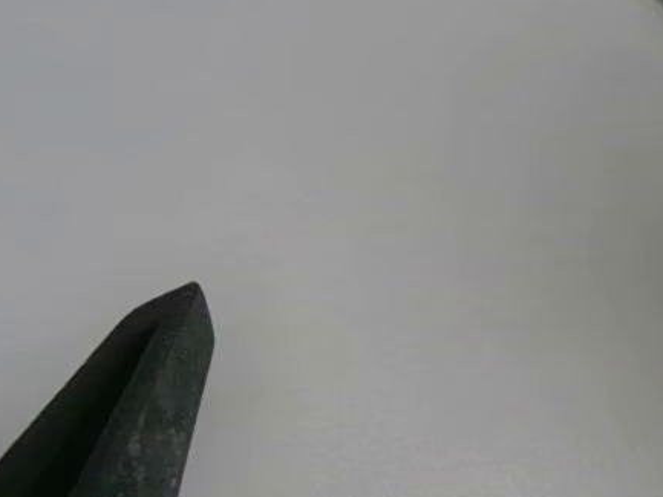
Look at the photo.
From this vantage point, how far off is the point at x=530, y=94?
around 0.306 m
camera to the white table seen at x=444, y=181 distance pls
around 0.295 m
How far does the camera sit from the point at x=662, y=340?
around 0.287 m
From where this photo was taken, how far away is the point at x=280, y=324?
around 0.279 m
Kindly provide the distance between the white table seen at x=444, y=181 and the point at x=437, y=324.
around 0.044 m
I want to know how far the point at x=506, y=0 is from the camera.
around 0.314 m
